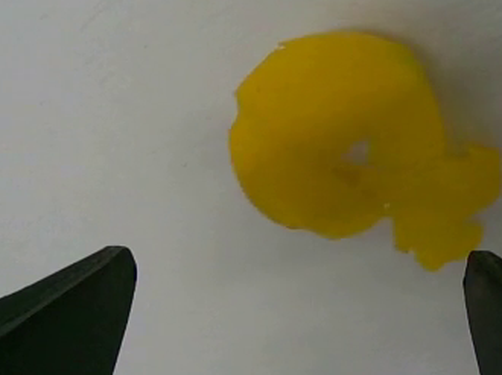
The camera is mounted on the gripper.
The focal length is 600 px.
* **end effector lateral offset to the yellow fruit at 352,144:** Right 1.6 cm.
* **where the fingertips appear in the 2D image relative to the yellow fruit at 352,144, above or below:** Below.
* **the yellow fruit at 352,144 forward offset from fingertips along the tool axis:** 4.4 cm.
